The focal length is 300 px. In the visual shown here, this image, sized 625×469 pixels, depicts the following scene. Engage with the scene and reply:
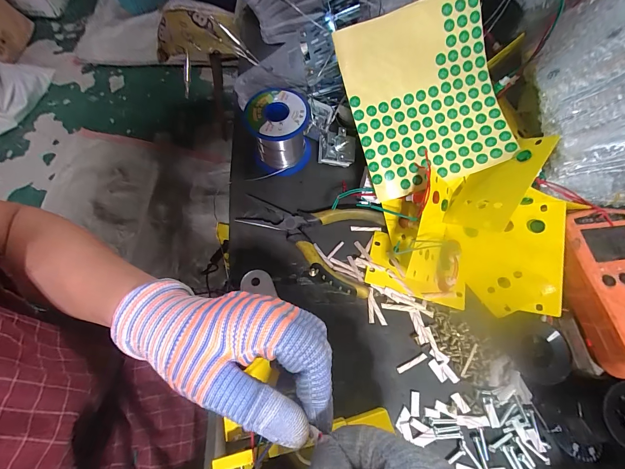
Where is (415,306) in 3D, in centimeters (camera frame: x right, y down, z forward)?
(9.6, 6.8, 28.4)

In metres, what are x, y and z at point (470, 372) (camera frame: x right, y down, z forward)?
(0.137, 0.120, 0.264)

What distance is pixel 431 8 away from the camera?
10.32 inches

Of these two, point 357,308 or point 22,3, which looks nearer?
point 357,308

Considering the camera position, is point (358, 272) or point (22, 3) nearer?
point (358, 272)

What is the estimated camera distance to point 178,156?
1.345m

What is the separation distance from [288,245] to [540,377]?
0.248 m

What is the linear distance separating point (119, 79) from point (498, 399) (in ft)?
6.699

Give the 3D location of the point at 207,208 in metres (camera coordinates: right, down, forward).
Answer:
(-0.416, -0.105, 1.208)

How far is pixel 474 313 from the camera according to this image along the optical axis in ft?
0.934

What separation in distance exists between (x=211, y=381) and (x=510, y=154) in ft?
0.968

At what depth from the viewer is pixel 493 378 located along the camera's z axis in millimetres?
262

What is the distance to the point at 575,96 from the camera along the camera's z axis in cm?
24.2

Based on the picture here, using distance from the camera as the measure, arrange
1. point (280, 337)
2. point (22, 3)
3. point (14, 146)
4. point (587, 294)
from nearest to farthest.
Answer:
point (280, 337) < point (587, 294) < point (14, 146) < point (22, 3)

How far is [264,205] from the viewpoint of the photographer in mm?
326

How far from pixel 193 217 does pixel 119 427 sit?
1.020 metres

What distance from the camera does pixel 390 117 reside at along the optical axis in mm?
277

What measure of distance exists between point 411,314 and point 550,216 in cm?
14.4

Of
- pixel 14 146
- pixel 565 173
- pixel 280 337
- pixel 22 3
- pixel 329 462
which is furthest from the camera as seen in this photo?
pixel 22 3

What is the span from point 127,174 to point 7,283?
1.239 meters

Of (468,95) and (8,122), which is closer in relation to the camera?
(468,95)

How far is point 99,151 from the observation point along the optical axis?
135.6cm

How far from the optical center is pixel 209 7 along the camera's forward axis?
0.872m
